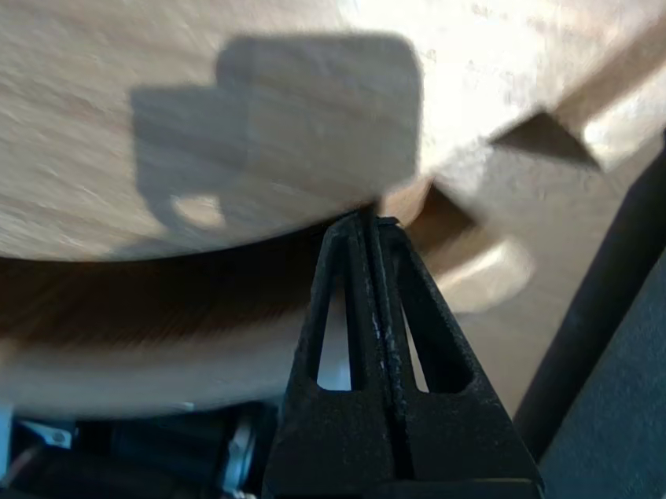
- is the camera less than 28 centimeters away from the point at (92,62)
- Yes
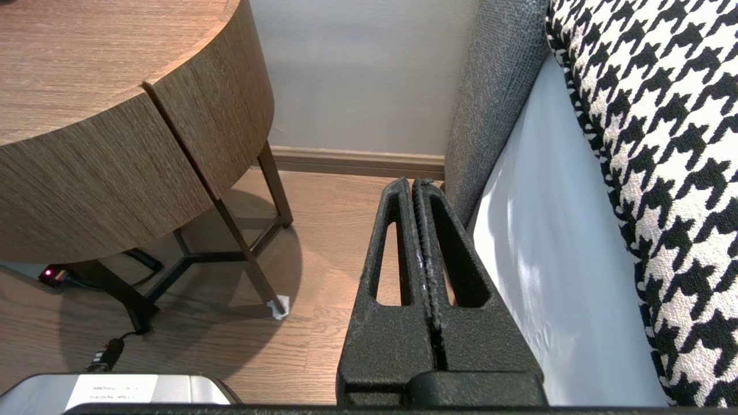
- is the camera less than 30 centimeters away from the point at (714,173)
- Yes
